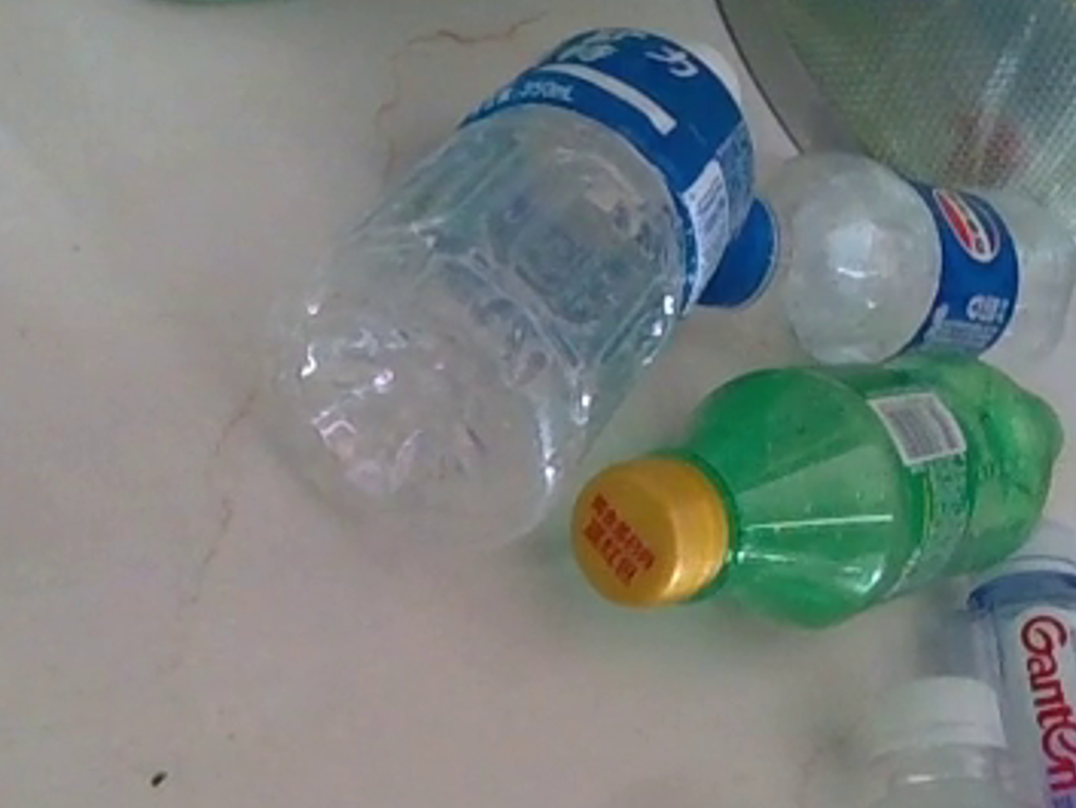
(1) which is deeper the green bottle at [824, 492] or the blue-capped bottle at [480, 324]
Solution: the green bottle
(2) check: width of the blue-capped bottle at [480, 324] < 3 centimetres? Answer yes or no.
Solution: no
(3) i wonder if the green bottle at [824, 492] is wider than 3 centimetres
Answer yes or no.
Solution: yes
